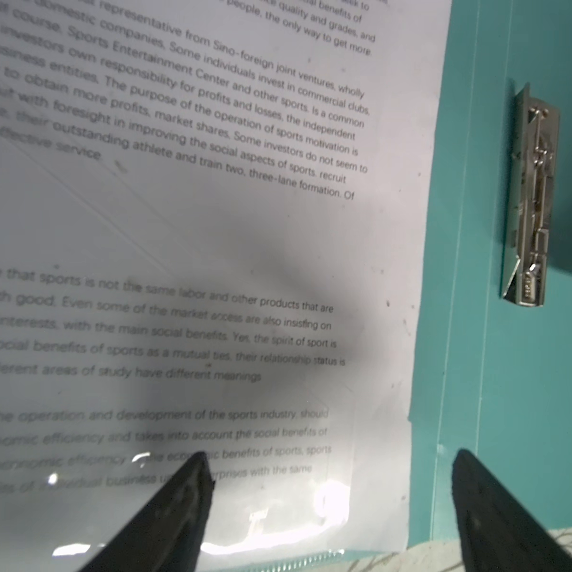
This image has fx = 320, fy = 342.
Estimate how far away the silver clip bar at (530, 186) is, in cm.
14.8
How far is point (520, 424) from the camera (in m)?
0.162
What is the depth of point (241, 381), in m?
0.117
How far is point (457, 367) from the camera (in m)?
0.149
